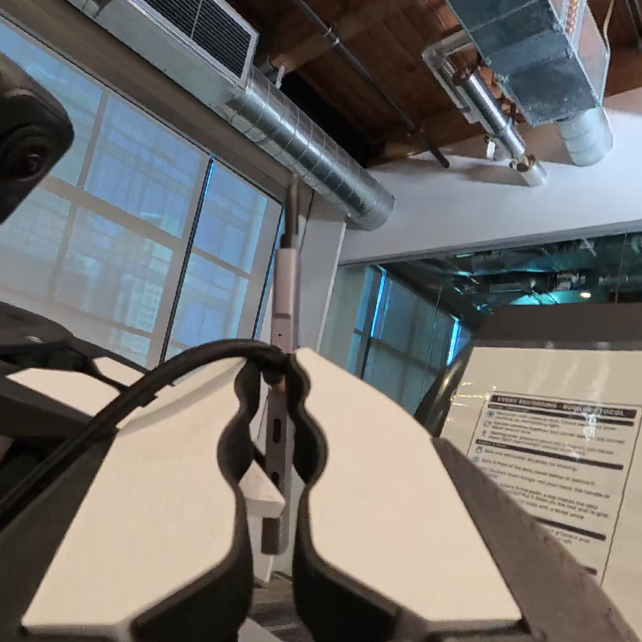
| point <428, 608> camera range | 6.2 cm |
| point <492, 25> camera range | 220.7 cm |
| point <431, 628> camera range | 6.0 cm |
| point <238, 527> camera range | 7.3 cm |
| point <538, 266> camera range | 401.2 cm |
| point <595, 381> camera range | 45.0 cm |
